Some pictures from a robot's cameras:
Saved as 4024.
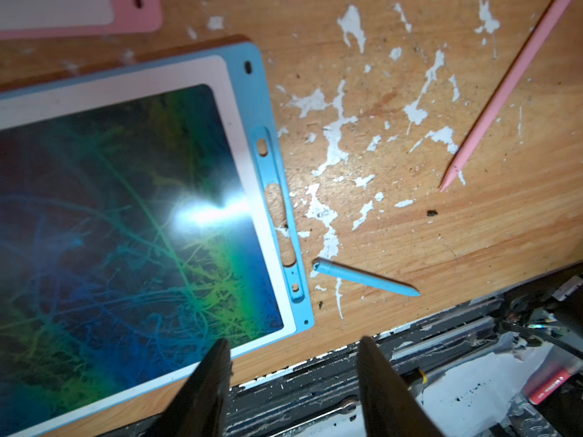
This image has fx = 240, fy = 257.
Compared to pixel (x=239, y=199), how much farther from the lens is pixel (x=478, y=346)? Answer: 18.0 centimetres.
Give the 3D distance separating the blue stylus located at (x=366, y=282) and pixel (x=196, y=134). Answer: 16.1 centimetres.
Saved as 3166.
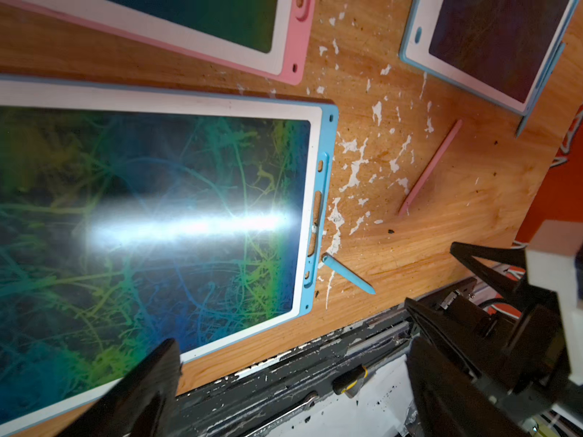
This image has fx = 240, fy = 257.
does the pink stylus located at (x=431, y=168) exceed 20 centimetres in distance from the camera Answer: Yes.
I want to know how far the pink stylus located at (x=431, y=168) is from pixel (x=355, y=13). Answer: 17.6 centimetres.
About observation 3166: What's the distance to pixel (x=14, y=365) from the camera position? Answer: 14.1 centimetres.
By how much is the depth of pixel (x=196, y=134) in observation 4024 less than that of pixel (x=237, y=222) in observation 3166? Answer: 6.2 centimetres.
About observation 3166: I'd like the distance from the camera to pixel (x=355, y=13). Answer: 16.2 centimetres.
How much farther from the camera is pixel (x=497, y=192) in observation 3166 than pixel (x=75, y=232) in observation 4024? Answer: 28.0 centimetres.
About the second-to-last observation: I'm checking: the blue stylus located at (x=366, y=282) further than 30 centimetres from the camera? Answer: No.
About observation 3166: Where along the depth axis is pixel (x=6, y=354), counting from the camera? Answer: 13.7 centimetres.
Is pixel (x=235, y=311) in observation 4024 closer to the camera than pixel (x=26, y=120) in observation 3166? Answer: No.
